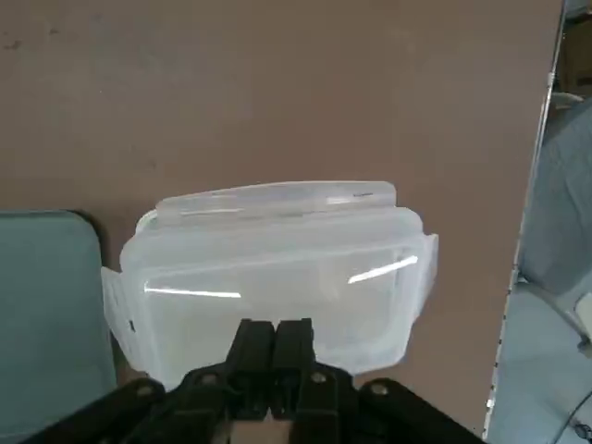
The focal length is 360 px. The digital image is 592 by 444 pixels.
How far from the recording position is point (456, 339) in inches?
19.93

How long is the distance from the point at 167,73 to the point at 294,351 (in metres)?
0.316

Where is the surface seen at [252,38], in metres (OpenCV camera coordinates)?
(-0.046, -0.186, 0.353)

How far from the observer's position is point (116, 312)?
367 mm

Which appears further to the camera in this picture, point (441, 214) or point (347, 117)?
point (441, 214)

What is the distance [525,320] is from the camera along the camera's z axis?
1.532 m

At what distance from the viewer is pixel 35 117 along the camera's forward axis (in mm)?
322

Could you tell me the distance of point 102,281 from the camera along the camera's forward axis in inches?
14.08

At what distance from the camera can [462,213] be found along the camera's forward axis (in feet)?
1.513

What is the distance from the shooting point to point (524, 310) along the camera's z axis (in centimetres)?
151.7

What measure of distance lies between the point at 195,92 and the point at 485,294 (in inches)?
17.92

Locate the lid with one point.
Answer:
(277, 277)

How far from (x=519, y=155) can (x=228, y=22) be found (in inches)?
15.37

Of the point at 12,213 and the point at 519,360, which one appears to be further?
the point at 519,360

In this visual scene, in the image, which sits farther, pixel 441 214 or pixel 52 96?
pixel 441 214

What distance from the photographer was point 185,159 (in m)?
0.362

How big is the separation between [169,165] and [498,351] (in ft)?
1.723

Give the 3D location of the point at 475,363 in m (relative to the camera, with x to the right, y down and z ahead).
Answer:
(0.262, 0.203, 0.526)
